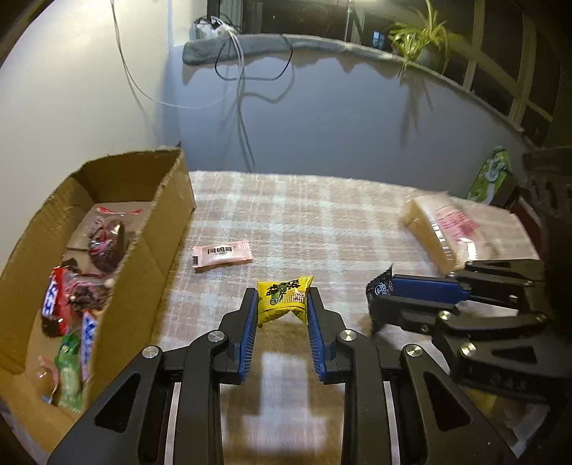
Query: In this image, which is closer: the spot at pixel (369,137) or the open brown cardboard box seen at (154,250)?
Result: the open brown cardboard box seen at (154,250)
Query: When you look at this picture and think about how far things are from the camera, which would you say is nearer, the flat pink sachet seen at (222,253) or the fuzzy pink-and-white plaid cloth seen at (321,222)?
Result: the flat pink sachet
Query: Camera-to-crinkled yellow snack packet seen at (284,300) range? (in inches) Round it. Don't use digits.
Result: four inches
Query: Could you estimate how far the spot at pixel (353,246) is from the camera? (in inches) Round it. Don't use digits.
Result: eight inches
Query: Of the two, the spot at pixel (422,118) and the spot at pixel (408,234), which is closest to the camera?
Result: the spot at pixel (408,234)
